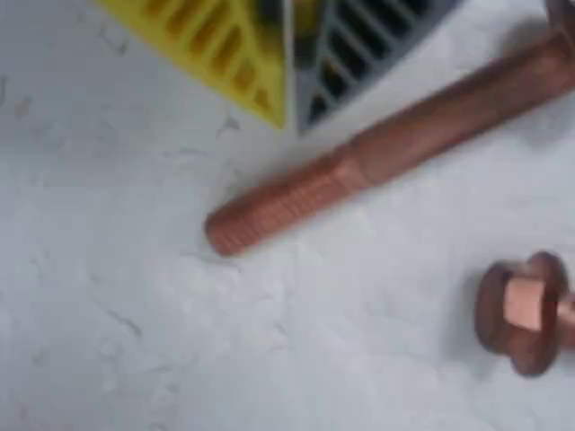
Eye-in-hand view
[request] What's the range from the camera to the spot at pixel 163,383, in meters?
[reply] The spot at pixel 163,383 sits about 0.15m away.
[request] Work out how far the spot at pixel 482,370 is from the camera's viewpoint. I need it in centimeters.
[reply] About 15cm.
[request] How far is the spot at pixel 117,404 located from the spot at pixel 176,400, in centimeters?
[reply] The distance is about 2cm.
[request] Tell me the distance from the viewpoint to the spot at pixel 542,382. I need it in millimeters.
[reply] It's about 145mm away.
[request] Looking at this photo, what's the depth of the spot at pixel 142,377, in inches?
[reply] 6in.
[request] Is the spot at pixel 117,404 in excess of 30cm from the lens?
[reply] No
